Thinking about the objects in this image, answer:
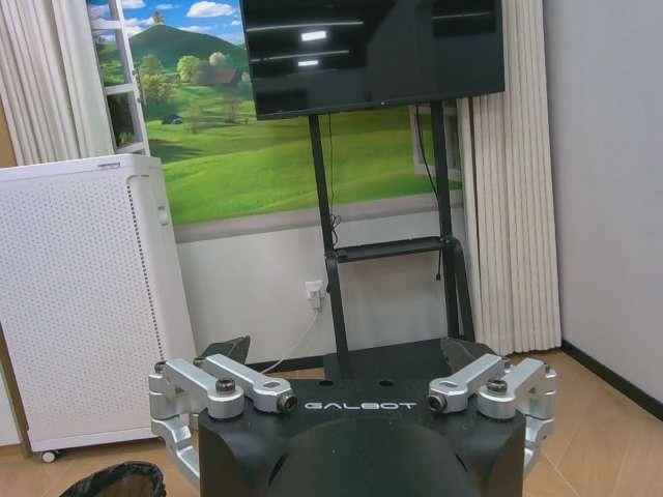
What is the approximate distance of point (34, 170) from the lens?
1.29 metres

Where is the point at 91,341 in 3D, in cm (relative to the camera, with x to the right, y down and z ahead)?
(-82.0, 31.4, 140.8)

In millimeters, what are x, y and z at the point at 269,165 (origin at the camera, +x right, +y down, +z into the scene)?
(-256, -389, 1831)

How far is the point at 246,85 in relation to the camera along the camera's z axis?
5.780 feet

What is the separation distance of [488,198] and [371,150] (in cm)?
54.7

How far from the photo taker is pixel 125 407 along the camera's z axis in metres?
1.46

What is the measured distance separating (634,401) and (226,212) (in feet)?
5.80

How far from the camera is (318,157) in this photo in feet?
5.54

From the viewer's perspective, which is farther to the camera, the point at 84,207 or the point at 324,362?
the point at 324,362

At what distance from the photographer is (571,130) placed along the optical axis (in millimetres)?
1595

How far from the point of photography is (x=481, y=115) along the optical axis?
5.471ft

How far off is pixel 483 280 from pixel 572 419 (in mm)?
623

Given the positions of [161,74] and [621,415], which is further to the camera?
[161,74]

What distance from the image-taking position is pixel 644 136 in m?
1.26

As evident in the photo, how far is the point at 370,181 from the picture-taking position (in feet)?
6.08

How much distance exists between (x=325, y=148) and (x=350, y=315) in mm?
791

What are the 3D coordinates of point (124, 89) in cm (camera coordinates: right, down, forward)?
(-88.3, -70.9, 176.4)

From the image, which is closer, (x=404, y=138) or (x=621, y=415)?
(x=621, y=415)

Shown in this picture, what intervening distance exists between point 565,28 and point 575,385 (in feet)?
4.55

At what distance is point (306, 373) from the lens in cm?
188.3

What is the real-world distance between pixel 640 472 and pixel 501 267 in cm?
85.1
